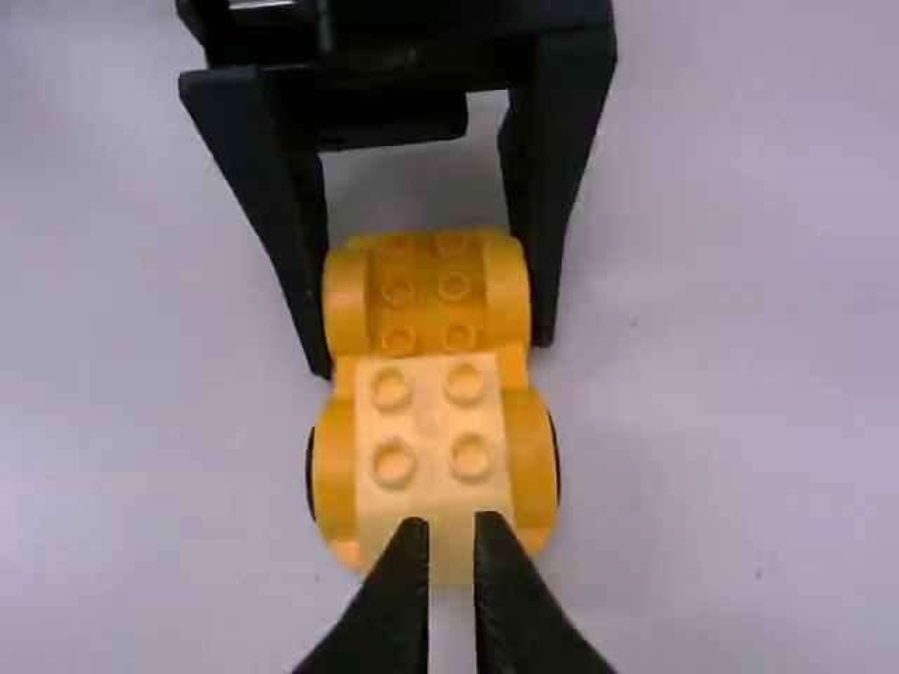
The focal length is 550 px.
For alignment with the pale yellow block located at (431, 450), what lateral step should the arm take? Left 0.005 m
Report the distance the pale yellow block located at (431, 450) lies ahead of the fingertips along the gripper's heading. 0.025 m
